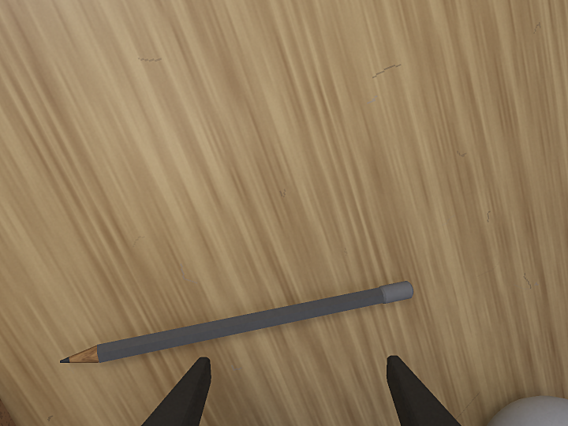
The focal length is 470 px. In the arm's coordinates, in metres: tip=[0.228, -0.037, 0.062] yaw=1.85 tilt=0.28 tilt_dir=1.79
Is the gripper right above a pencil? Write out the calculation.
Pencil: at (241, 323)
Going straight down, the gripper lands at: (274, 319)
Offset right in the image ≈ -0.013 m
Offset up in the image ≈ 0.001 m
Image right, in the arm's axes = (cos(yaw), sin(yaw)) = (cos(1.85), sin(1.85)) = (-0.276, 0.961)
Image up, in the arm's axes = (-sin(yaw), cos(yaw)) = (-0.961, -0.276)
Move = offset right * image right + offset up * image up = -0.013 * (-0.276, 0.961) + 0.001 * (-0.961, -0.276) = (0.003, -0.013) m
Goal = tip + move = (0.228, -0.037) + (0.003, -0.013) = (0.231, -0.050) m
Length of the move = sqrt(0.003^2 + (-0.013)^2) = 0.013 m
Lined up (within 0.02 m)? 0.013 < 0.02, so yes
